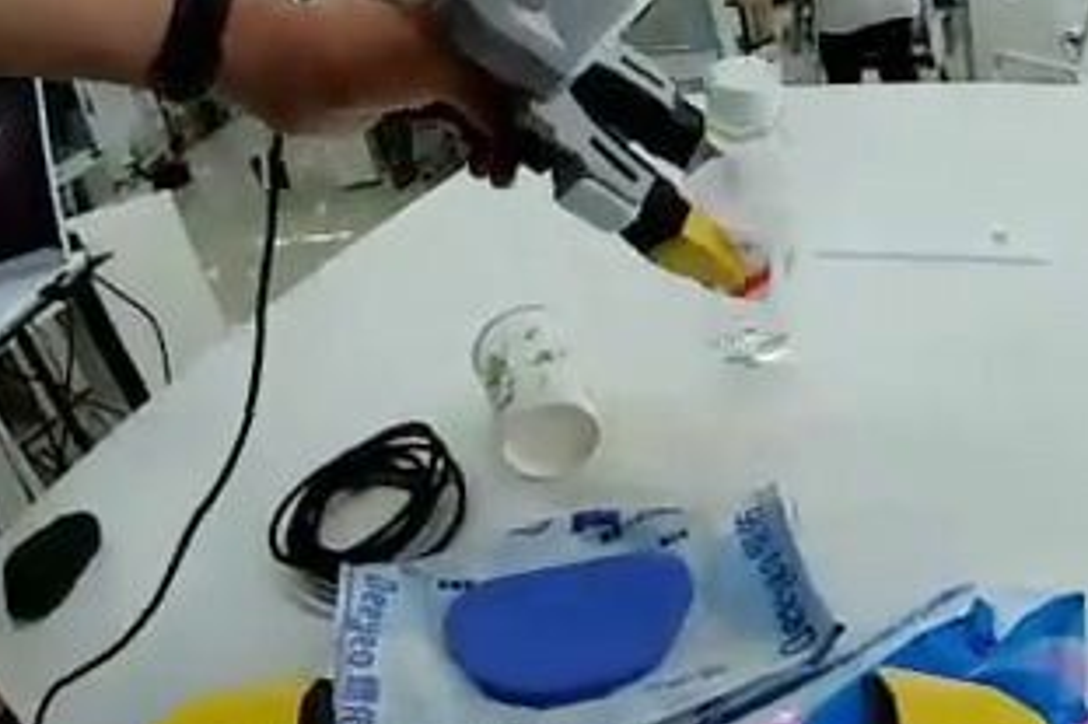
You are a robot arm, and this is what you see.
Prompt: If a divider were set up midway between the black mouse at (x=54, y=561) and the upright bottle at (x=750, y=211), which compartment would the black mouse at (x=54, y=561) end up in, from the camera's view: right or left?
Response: Left

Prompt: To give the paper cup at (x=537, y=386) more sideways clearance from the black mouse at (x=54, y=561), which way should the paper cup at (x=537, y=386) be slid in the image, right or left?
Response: Right

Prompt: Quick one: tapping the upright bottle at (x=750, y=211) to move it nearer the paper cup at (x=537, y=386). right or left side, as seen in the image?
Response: Right

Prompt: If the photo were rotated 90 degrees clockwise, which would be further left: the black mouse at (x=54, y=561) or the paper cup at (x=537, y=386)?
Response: The black mouse

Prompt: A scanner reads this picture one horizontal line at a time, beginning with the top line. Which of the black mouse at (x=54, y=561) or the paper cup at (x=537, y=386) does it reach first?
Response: The paper cup

